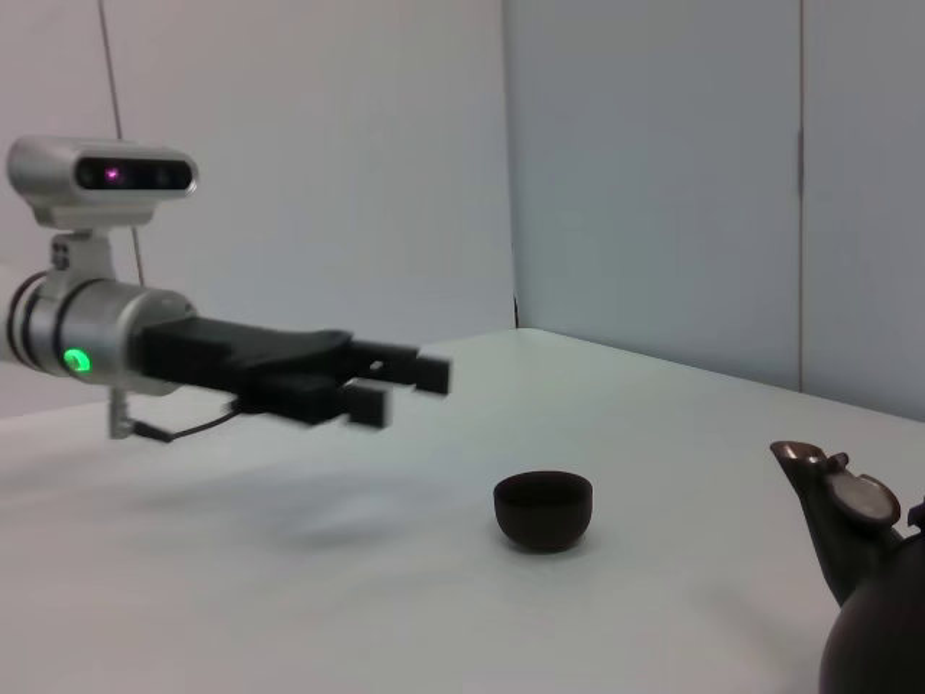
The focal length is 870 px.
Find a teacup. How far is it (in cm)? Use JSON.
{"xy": [545, 506], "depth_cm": 45.8}
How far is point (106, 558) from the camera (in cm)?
46.8
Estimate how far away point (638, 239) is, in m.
0.834
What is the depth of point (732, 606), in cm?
38.1
